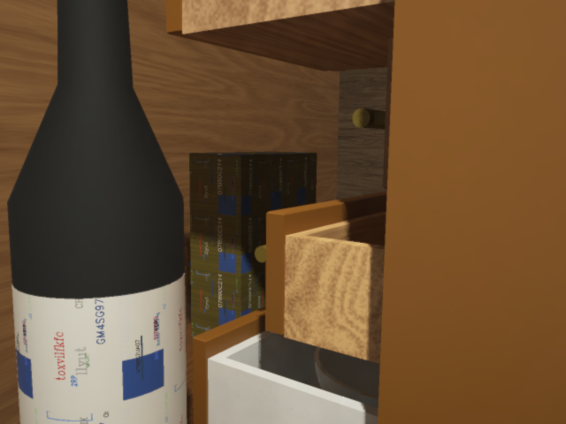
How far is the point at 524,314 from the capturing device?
0.639 feet

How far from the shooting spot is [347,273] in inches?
10.40

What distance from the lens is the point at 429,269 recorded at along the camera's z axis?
0.705 feet

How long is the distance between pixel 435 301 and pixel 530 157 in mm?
69

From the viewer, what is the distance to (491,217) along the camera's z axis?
0.198 metres

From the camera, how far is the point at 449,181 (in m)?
0.206

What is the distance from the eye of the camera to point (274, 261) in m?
0.288

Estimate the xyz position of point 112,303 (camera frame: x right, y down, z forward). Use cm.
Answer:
(-6.9, 3.7, 20.7)

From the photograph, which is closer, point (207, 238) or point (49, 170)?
point (49, 170)

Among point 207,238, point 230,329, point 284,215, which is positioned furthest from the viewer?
point 207,238

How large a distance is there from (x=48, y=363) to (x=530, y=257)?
0.640 ft

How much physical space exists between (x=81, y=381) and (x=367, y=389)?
0.244 metres

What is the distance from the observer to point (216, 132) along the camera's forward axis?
706 millimetres

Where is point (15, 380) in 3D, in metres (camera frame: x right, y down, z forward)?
(-0.224, 0.141, 0.426)

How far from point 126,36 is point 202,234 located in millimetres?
282

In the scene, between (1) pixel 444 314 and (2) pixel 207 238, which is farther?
(2) pixel 207 238

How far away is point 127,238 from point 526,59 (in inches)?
6.58

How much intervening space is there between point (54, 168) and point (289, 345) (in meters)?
0.247

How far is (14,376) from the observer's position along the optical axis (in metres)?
0.425

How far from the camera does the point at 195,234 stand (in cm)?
49.3

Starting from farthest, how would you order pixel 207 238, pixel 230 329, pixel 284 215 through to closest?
pixel 207 238, pixel 230 329, pixel 284 215

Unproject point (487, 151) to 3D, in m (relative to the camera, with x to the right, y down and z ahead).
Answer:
(0.079, -0.023, 0.197)

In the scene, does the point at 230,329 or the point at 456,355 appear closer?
the point at 456,355
